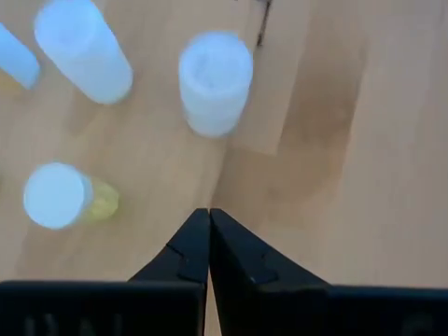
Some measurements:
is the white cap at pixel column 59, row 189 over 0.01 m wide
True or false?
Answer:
True.
